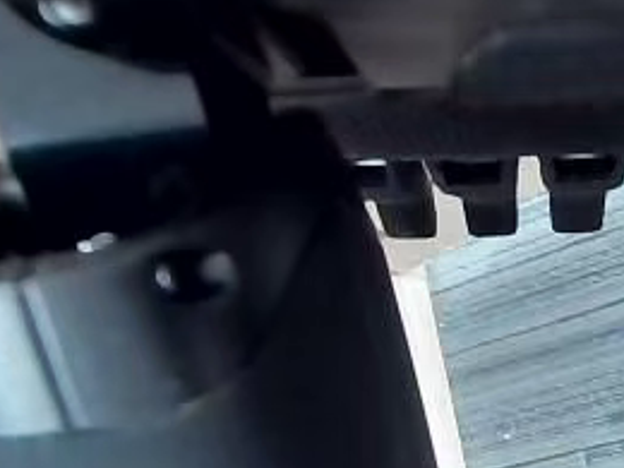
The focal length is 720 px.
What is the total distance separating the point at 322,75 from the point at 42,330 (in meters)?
0.03

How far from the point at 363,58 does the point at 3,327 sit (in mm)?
32

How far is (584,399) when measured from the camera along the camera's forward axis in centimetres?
57.9

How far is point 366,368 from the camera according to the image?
0.07m

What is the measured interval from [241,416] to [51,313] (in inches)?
0.56

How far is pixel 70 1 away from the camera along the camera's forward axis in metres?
0.06

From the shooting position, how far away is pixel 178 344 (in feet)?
0.18

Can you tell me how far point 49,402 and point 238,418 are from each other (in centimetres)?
1.3

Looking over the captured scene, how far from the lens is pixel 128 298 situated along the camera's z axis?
0.05 m

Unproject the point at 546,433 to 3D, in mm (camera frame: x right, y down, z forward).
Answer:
(201, 173, 595)

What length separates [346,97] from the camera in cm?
6.5

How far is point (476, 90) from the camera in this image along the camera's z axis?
62 mm

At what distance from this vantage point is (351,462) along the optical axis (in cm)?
6.3

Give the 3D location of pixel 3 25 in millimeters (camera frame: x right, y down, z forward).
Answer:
(-20, -14, 59)

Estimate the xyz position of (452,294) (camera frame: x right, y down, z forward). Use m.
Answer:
(0.132, 0.055, 0.680)

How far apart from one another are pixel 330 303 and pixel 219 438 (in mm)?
14

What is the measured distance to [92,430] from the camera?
0.182ft

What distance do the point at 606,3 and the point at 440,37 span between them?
1.2 centimetres
